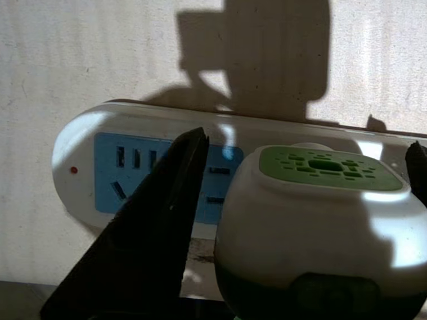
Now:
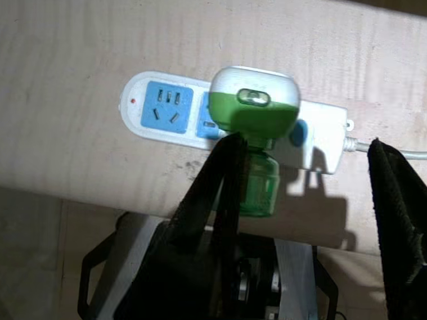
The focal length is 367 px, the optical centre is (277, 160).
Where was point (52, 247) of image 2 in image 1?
hidden
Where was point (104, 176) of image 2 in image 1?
[62, 264]
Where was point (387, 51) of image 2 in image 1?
out of view
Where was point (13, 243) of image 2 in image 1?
hidden
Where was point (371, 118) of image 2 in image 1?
out of view
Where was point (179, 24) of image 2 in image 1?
[140, 1]
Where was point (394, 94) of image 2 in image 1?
out of view
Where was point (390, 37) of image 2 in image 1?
out of view
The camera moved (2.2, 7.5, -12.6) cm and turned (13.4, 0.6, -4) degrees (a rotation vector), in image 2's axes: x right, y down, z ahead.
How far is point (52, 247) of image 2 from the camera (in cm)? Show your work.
In image 1: hidden, so can't triangulate
Estimated depth ≈ 102.2 cm
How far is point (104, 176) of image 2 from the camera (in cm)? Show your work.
In image 1: (62, 264)
Lens distortion: small
Corrected for the turn = (62, 264) rotated by (-13.4, -0.6, 4) degrees = (25, 348)
Parallax in y = 348 - 176 = 172 px
Pixels from centre = 348 - 160 = 188 px
Depth = (focal length * move down - pixels from centre * move ahead) / parallax = (367 * 7.5 - 188 * (-12.6)) / 172 = (2752.5 - (-2368.8)) / 172 = 5121.3 / 172 = 29.8 cm
